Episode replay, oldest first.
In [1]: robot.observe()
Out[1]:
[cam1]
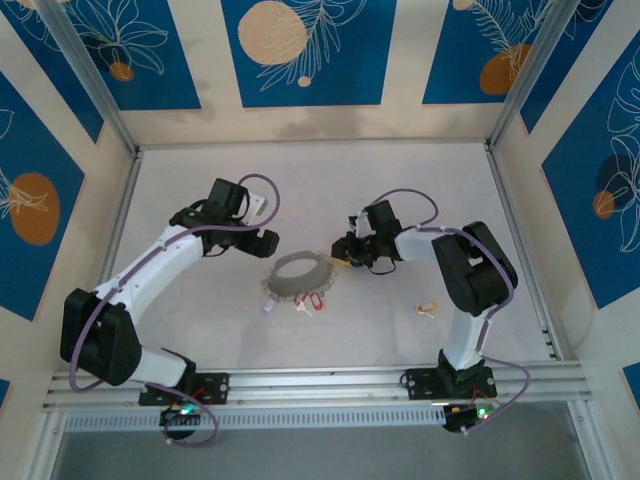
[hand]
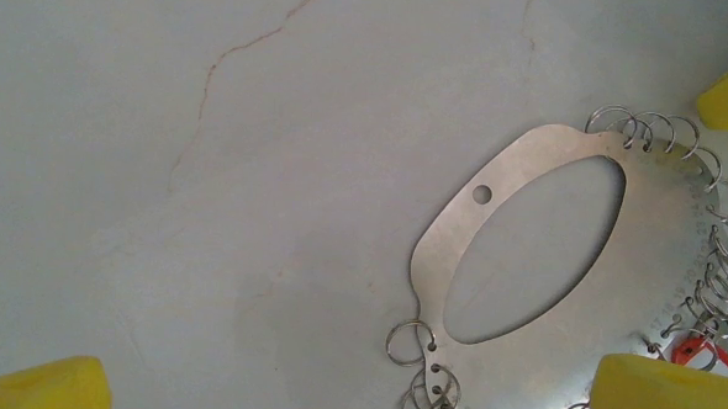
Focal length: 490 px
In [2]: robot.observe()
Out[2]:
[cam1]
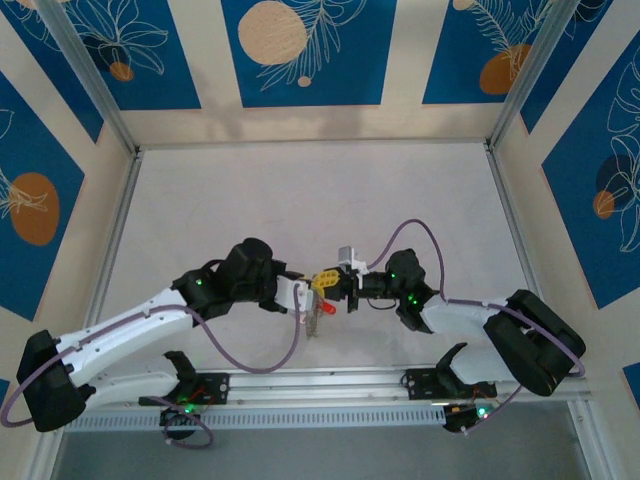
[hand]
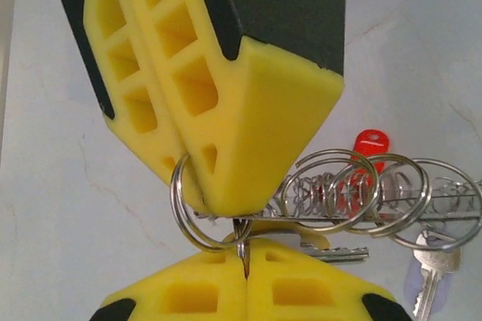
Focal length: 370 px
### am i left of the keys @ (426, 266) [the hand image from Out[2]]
Yes.

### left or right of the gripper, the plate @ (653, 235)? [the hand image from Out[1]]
Right.

